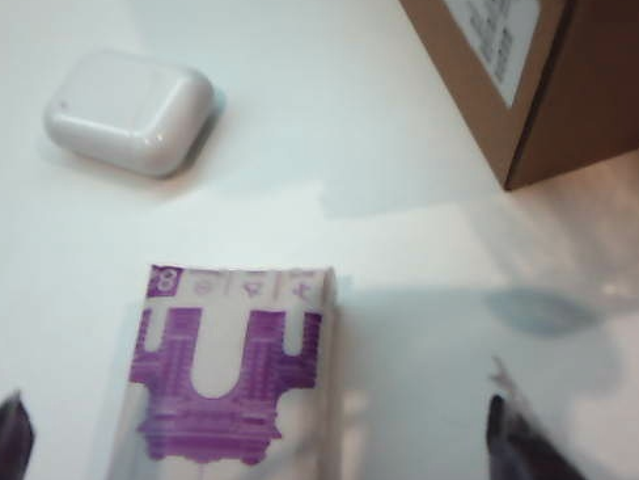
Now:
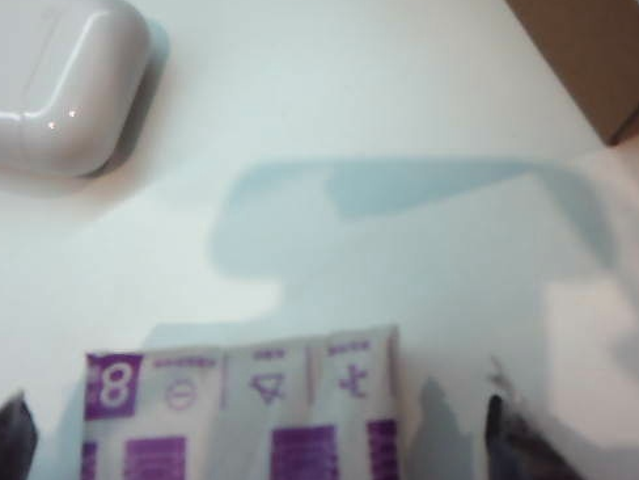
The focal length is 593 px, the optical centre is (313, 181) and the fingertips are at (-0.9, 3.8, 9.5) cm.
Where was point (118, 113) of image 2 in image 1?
[188, 140]
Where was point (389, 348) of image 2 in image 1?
[325, 277]
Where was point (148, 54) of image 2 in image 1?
[211, 108]
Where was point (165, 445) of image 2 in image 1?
[190, 311]
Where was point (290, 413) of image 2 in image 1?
[262, 303]
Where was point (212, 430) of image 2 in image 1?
[218, 307]
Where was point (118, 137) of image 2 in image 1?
[186, 154]
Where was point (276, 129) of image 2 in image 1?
[288, 159]
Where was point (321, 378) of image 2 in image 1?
[283, 287]
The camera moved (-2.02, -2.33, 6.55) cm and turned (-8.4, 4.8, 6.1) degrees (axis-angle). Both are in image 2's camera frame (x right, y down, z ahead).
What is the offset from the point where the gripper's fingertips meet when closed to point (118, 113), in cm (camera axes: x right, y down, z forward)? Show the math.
In image 1: (188, 140)
Lens distortion: small
Without the rotation = (188, 140) rotated by (8.4, -4.8, -6.1) degrees = (123, 66)
Shift in y = 66 - 113 = -47 px
Pixels from centre = 66 - 181 = -115 px
Depth = (focal length * move down - pixels from centre * move ahead) / shift = (593 * (-2.33) - (-115) * 6.55) / (-47) = (-1381.69 - (-753.25)) / (-47) = -628.44 / (-47) = 13.4 cm
Right of the camera = (x - centre x) * depth / focal length = (118 - 313) * 13.4 / 593 = -4.4 cm
Down from the camera = (y - centre y) * depth / focal length = (113 - 181) * 13.4 / 593 = -1.5 cm
Offset = (right, down, depth) - fingertips = (-4.4, -1.5, 13.4) - (-0.9, 3.8, 9.5) = (-3.5, -5.3, 3.9) cm
Is that point where the fingertips would close? no
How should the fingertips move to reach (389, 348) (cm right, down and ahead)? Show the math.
In image 1: (325, 277)
Lens distortion: small
Without the rotation = (325, 277) rotated by (8.4, -4.8, -6.1) degrees = (281, 190)
Shift in y = 190 - 348 = -158 px
Pixels from centre = 190 - 181 = 9 px
Depth = (focal length * move down - pixels from centre * move ahead) / shift = (593 * (-2.33) - 9 * 6.55) / (-158) = (-1381.69 - 58.95) / (-158) = -1440.64 / (-158) = 9.1 cm
Right of the camera = (x - centre x) * depth / focal length = (389 - 313) * 9.1 / 593 = 1.2 cm
Down from the camera = (y - centre y) * depth / focal length = (348 - 181) * 9.1 / 593 = 2.6 cm
Offset = (right, down, depth) - fingertips = (1.2, 2.6, 9.1) - (-0.9, 3.8, 9.5) = (2.1, -1.2, -0.4) cm
Is that point where the fingertips would close? maybe
